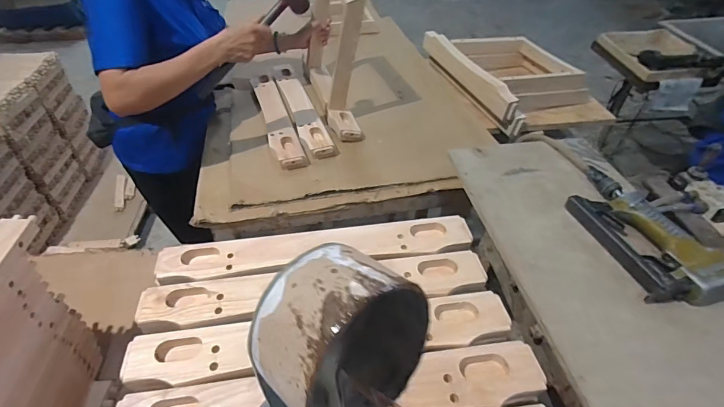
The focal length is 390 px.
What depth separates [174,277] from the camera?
0.583 meters

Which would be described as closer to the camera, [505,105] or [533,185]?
[533,185]

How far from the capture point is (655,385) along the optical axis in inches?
18.63

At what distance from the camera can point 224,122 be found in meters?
1.104

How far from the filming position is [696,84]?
168.5cm

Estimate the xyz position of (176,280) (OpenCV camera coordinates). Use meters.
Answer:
(-0.283, 0.116, 0.579)

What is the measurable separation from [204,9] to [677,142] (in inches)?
96.82

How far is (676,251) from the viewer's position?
1.855 feet

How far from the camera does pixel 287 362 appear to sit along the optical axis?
0.172 metres

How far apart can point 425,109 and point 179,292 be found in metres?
0.861

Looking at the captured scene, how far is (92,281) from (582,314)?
2.991 ft

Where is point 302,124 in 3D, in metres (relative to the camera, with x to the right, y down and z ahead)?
(-0.160, -0.211, 1.022)

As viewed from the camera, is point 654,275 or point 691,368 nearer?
point 691,368

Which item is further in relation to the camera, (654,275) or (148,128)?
(148,128)

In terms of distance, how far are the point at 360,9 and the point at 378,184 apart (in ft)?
1.370

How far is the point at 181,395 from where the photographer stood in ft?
1.495

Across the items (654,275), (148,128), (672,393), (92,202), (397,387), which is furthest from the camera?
(92,202)

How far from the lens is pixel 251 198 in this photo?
0.837 m

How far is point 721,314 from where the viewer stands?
53.9 cm

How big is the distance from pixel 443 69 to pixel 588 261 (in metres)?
0.960

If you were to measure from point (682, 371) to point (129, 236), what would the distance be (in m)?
1.940

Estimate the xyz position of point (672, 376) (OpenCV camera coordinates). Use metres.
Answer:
(0.352, 0.196, 0.484)

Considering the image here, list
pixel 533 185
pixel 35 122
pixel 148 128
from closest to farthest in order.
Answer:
pixel 533 185
pixel 148 128
pixel 35 122
